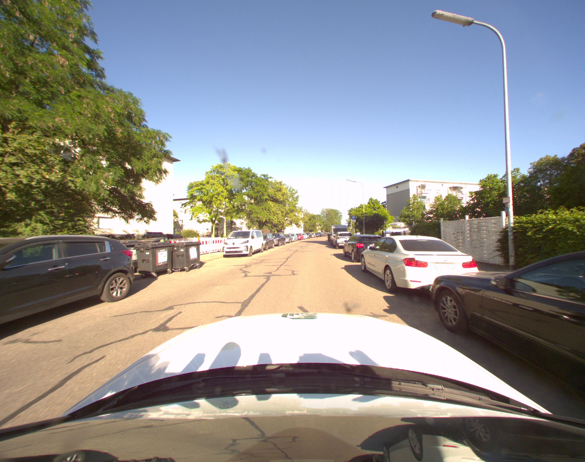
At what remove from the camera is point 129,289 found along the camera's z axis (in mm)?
5702

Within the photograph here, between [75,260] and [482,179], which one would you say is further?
[482,179]

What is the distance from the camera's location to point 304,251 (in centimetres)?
1742

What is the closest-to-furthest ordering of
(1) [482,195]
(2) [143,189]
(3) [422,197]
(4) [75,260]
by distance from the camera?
(4) [75,260]
(2) [143,189]
(1) [482,195]
(3) [422,197]

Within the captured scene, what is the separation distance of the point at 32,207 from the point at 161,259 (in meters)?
4.24

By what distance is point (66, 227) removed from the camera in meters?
8.39

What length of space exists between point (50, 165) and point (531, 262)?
14.2 m

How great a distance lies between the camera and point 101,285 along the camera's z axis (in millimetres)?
4986

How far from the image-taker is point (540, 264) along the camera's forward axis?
228 centimetres

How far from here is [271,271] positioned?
344 inches

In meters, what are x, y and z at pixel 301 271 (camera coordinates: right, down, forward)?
(0.20, 1.60, 8.58)

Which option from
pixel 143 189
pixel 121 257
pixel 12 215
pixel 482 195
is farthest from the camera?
pixel 482 195

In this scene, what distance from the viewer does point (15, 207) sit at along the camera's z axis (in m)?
7.11

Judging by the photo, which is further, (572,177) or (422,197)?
(422,197)

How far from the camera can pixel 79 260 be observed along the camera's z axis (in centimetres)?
454

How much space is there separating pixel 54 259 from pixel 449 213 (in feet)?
193

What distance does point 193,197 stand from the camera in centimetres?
4509

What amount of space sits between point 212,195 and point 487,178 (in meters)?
48.1

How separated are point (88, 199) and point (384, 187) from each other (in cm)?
7719

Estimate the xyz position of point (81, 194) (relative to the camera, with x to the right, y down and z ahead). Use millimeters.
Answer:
(-8668, -1389, 8819)

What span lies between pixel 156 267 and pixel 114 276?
10.7ft

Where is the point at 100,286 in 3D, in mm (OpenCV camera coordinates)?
(-4408, 1268, 4930)
